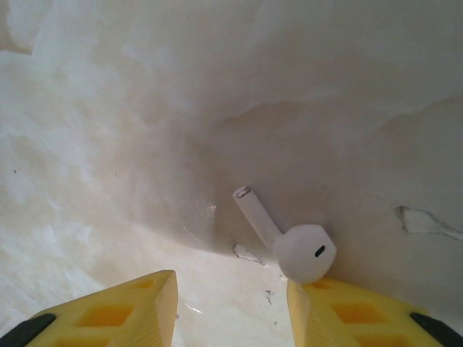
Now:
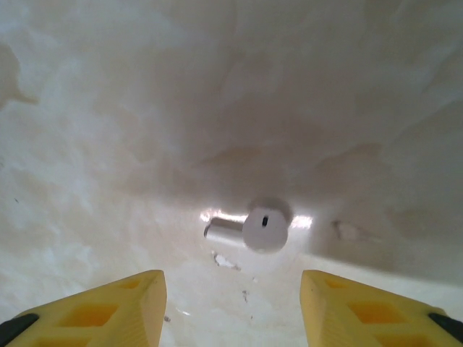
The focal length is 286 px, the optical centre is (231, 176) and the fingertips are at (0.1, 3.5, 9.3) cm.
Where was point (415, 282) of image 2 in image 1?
out of view
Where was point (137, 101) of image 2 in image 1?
[142, 44]
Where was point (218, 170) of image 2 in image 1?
[244, 135]
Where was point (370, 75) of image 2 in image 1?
out of view
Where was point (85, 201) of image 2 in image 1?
[86, 173]
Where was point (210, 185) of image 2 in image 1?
[236, 155]
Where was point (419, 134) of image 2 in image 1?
out of view
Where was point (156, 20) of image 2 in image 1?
out of view
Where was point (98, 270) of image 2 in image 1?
[101, 253]
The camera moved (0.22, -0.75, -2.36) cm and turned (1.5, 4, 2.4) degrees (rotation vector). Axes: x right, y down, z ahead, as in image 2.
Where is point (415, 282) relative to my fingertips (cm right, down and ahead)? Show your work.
In image 1: out of view, so can't triangulate
Estimated depth ≈ 9.4 cm
Right of the camera ≈ 6.2 cm
Down from the camera ≈ 3.6 cm
From the fingertips = (right, down, depth) - fingertips = (6.2, 3.6, 9.4) - (0.1, 3.5, 9.3) = (6.1, 0.1, 0.1) cm
Between the fingers? no
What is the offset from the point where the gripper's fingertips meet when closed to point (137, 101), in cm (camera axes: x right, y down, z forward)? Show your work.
In image 1: (142, 44)
Lens distortion: small
Without the rotation = (142, 44) rotated by (-1.5, -4, -2.4) degrees = (115, 54)
Disparity in y = 54 - 101 = -47 px
Pixels from centre = 54 - 176 = -122 px
Depth = (focal length × move down - pixels from centre × move ahead) / disparity = (286 × (-0.75) - (-122) × (-2.36)) / (-47) = (-214.5 - 287.92) / (-47) = -502.42 / (-47) = 10.7 cm
Right of the camera = (x - centre x) × depth / focal length = (137 - 231) × 10.7 / 286 = -3.5 cm
Down from the camera = (y - centre y) × depth / focal length = (101 - 176) × 10.7 / 286 = -2.8 cm
From the fingertips = (right, down, depth) - fingertips = (-3.5, -2.8, 10.7) - (0.1, 3.5, 9.3) = (-3.6, -6.3, 1.4) cm
Between the fingers? no
